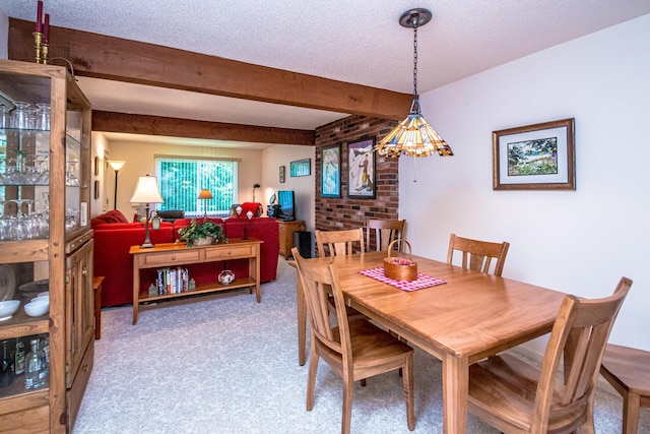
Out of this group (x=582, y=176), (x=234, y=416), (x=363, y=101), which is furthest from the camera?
(x=363, y=101)

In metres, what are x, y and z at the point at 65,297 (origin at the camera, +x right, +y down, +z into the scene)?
(-1.27, 0.39, 1.54)

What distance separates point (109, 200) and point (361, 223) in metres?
5.36

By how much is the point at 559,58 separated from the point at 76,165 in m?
3.30

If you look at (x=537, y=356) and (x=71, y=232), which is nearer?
(x=71, y=232)

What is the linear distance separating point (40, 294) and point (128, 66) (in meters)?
1.53

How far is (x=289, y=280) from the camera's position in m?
4.42

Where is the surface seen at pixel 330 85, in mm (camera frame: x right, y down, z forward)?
(51, -1203, 2910)

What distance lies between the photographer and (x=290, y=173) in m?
6.49

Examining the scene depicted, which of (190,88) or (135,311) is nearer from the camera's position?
(190,88)

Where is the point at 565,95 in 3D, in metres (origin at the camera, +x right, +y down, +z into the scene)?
(1.69, -0.86, 2.23)

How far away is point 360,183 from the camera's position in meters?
4.15

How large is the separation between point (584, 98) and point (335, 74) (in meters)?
1.84

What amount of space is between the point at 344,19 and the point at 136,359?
8.91 feet

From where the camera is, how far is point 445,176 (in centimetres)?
311

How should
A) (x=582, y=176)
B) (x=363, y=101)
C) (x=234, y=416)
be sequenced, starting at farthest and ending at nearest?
(x=363, y=101) → (x=582, y=176) → (x=234, y=416)

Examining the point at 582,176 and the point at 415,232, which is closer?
the point at 582,176

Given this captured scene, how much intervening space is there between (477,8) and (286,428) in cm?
249

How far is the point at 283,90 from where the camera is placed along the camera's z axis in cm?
271

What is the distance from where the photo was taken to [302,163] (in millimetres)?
5980

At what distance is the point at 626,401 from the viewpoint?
131cm

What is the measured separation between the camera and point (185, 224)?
3824 mm

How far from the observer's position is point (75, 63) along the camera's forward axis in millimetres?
2037
